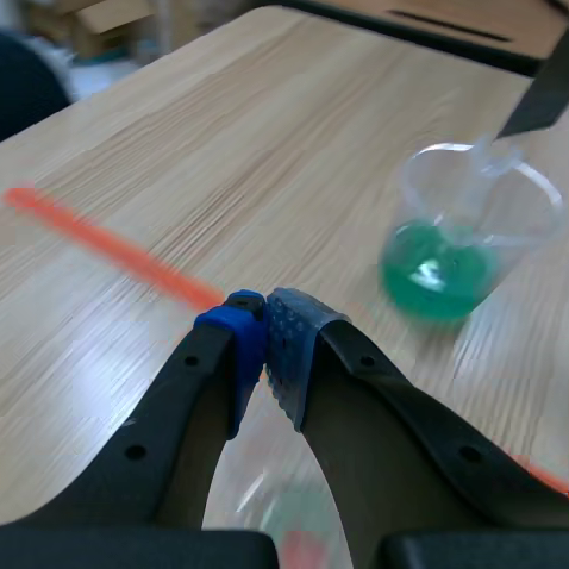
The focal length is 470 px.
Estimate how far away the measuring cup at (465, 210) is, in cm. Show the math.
Real span ≈ 12.0 cm
Edges: (385, 287), (520, 159)
Span in pixels = sqrt((520 - 385)^2 + (287 - 159)^2) = 186 px
Depth = focal length * real span / span in pixels = 470 * 12.0 / 186 = 30.3 cm
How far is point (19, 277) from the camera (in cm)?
32.6
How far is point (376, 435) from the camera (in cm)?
7.3
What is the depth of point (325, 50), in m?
0.609
